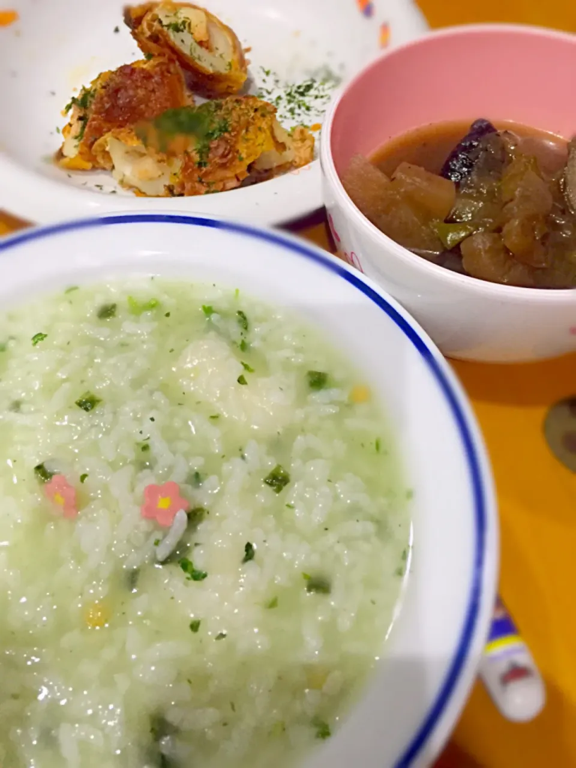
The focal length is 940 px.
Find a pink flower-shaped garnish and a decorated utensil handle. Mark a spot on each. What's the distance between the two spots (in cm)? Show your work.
Pink flower-shaped garnish: pixel (163, 503), depth ≈ 29.9 cm
Decorated utensil handle: pixel (510, 669), depth ≈ 25.9 cm
Difference in the image plane ≈ 10.9 cm
Depth difference = 29.9 - 25.9 = 4.0 cm
Total distance = √(difference in the image plane² + depth difference²) = √(10.9² + 4.0²) = 11.6 cm
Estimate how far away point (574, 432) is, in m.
0.36
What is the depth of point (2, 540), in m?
0.30
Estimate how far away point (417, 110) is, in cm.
40.3
